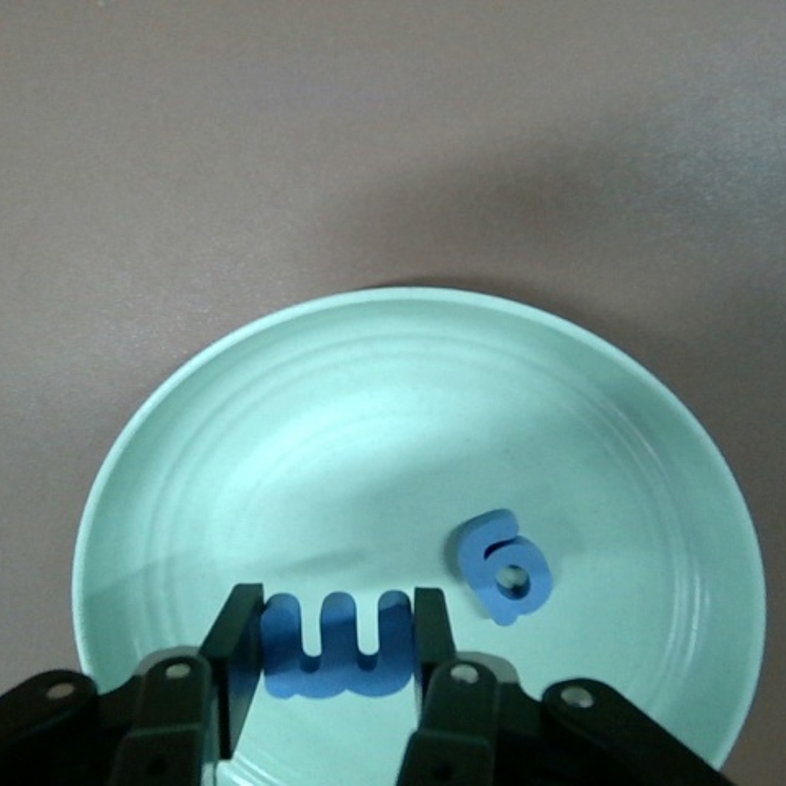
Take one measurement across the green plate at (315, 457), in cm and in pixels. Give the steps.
Real span: about 18.3 cm
Edges: (102, 467), (757, 548)
Apparent span = sqrt((757 - 102)^2 + (548 - 467)^2) = 660 px
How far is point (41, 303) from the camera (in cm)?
20.1
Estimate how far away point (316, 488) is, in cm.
19.9
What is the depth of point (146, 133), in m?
0.188
